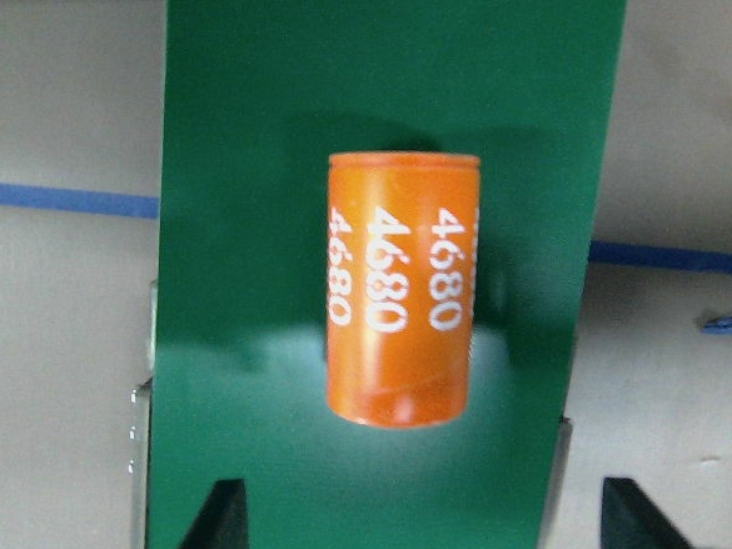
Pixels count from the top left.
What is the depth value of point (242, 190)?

Approx. 19.7 centimetres.

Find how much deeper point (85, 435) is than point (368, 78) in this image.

Approx. 9.9 centimetres.

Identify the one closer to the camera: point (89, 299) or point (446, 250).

Point (446, 250).

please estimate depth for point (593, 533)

Approx. 30.3 centimetres.

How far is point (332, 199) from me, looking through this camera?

Approx. 17.6 centimetres.

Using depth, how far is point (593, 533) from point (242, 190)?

Approx. 25.6 centimetres.

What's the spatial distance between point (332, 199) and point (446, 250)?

Approx. 3.9 centimetres.

